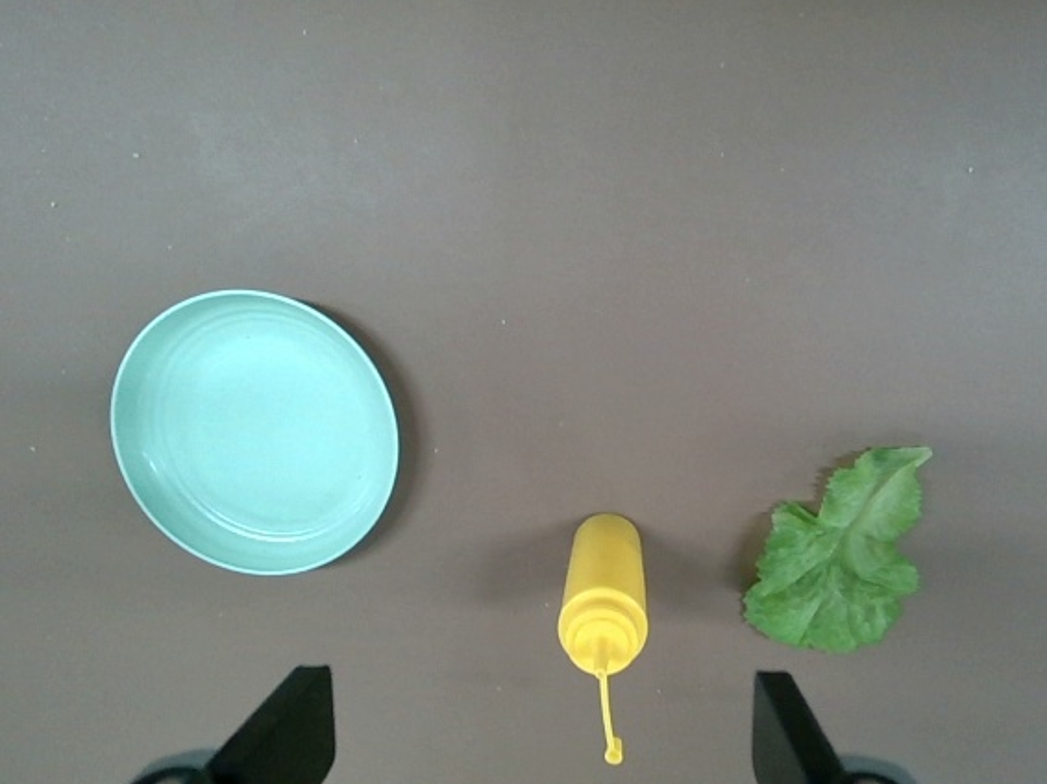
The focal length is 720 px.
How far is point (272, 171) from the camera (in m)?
0.470
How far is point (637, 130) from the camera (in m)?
0.455
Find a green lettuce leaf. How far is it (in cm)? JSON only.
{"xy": [833, 572], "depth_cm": 50.0}
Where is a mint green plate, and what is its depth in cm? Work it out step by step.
Position in the image: (256, 431)
Edge pixels: (148, 326), (359, 536)
Apparent size = sqrt((359 - 148)**2 + (536 - 326)**2) = 298 px
Real size ~ 19.7 cm
Depth = focal length * real size / apparent size = 720 * 19.7 / 298 = 47.6 cm
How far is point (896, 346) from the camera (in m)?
0.476
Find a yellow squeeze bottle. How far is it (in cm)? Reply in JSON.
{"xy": [602, 616], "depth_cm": 32.5}
